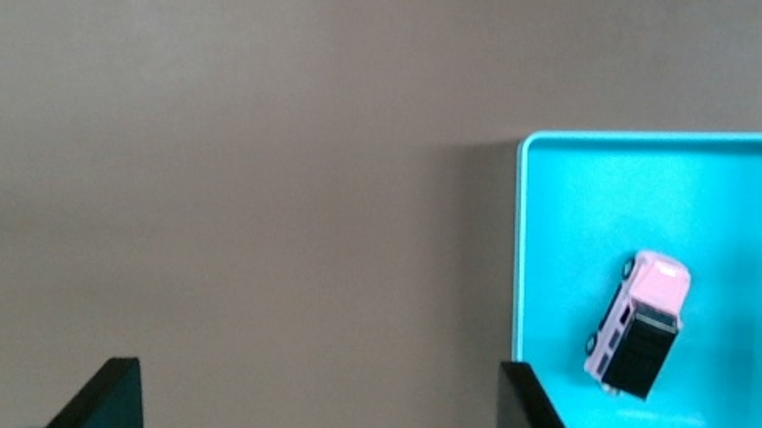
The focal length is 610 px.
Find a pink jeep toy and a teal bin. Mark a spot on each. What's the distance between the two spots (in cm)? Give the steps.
Pink jeep toy: pixel (630, 346), depth: about 52.1 cm
Teal bin: pixel (748, 206), depth: about 55.3 cm
Difference in the image plane: about 17.0 cm
Depth difference = 55.3 - 52.1 = 3.2 cm
Straight-line distance = sqrt(difference in the image plane^2 + depth difference^2) = sqrt(17.0^2 + 3.2^2) = 17.3 cm
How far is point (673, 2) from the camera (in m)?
0.54
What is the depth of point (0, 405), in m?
0.66
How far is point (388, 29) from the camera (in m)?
0.57
